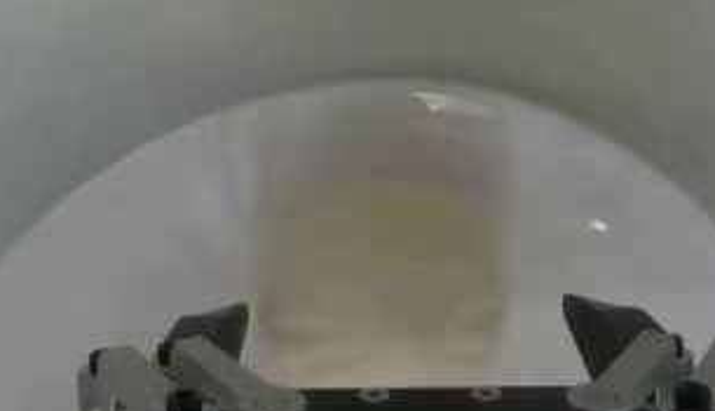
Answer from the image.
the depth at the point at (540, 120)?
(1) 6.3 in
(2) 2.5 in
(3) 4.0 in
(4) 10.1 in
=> 4
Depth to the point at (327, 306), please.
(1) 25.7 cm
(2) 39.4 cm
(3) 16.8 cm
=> 1
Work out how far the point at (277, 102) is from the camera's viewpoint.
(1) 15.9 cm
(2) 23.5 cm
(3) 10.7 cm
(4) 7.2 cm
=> 2
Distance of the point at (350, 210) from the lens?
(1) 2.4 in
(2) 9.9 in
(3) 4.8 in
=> 2
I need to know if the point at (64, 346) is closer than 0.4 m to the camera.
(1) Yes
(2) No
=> 1
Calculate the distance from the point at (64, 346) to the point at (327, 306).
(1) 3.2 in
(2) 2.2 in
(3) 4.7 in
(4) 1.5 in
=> 1
